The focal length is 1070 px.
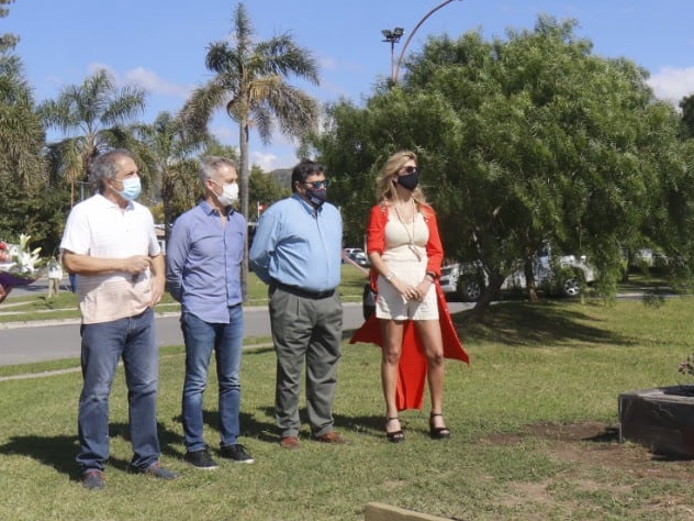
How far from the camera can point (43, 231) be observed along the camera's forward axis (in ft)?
169

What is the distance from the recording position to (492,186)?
1498cm

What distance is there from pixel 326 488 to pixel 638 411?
2260 mm

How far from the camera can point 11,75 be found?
1361 inches

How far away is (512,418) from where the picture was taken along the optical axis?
826 cm

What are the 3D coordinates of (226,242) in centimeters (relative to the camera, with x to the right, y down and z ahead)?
(-77, -12, 683)

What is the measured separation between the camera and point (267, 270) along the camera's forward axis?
7380 millimetres

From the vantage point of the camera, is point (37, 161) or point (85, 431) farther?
point (37, 161)

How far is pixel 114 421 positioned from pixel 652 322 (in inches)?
575

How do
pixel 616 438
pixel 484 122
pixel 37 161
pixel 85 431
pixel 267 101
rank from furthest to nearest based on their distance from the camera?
pixel 37 161 > pixel 267 101 > pixel 484 122 > pixel 616 438 > pixel 85 431

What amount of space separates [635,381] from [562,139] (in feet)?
15.9

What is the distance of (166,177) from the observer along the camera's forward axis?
49747 millimetres

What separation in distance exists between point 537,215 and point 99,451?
9778 millimetres

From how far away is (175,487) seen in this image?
6.07m

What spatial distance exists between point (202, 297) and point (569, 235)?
31.9ft

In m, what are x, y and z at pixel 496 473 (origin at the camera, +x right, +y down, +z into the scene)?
(0.88, 1.24, 6.20)

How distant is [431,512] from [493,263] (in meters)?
11.0

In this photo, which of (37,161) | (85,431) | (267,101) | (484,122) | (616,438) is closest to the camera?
(85,431)

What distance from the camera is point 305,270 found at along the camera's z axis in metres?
7.27

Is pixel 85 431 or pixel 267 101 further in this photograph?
pixel 267 101

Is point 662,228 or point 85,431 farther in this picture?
point 662,228

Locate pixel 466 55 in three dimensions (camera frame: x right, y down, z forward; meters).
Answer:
(1.93, -3.31, 17.16)

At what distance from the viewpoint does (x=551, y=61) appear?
1560cm
